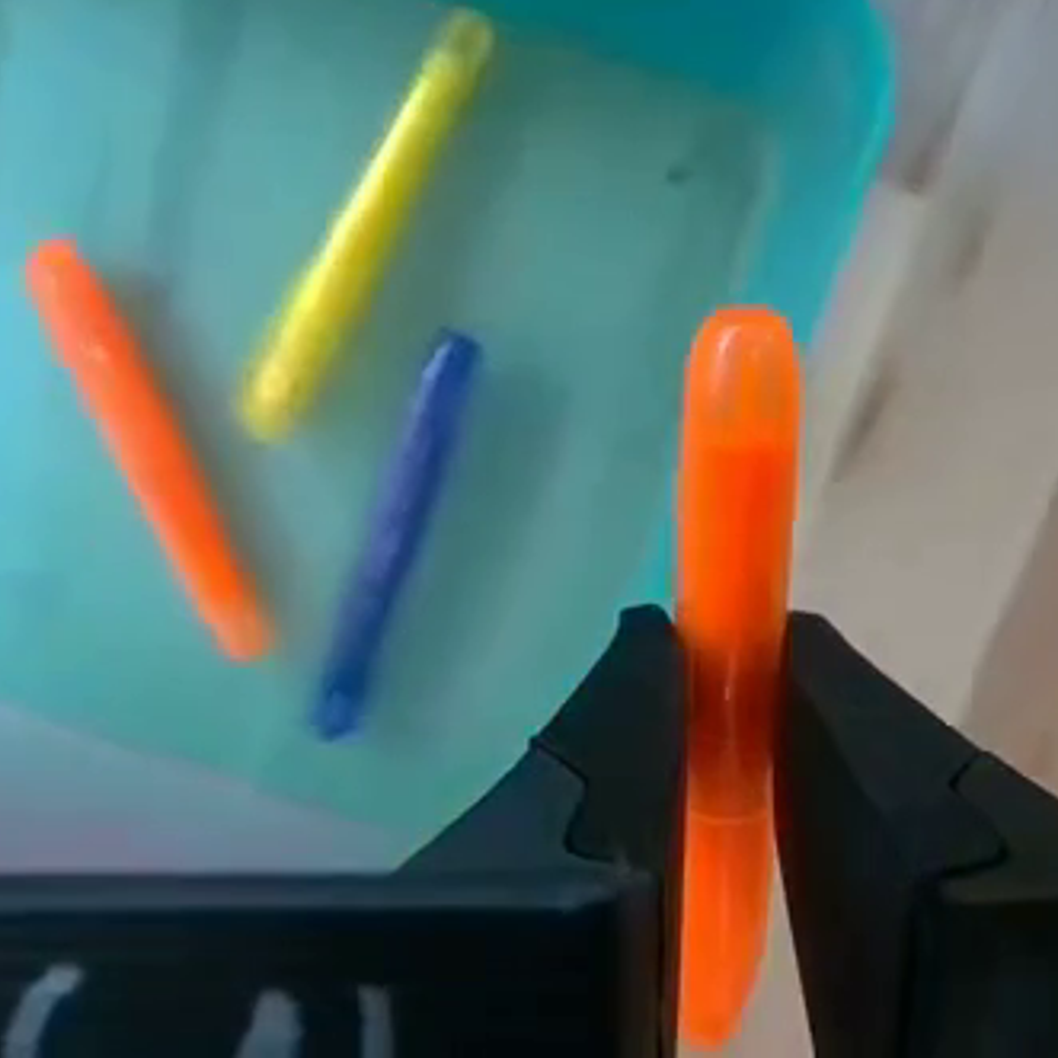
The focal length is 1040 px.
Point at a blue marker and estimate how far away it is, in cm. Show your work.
Pixel: (394, 525)
Endpoints: (325, 738), (465, 333)
Apparent span = √((465 - 325)² + (738 - 333)²) = 429 px
Real span ≈ 8.6 cm
Distance from the camera = focal length · real span / apparent span = 1040 · 8.6 / 429 = 20.8 cm
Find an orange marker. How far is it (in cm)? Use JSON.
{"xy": [733, 516], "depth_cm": 8.8}
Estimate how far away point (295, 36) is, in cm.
19.0
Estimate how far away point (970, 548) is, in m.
0.203
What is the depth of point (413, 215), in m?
0.195
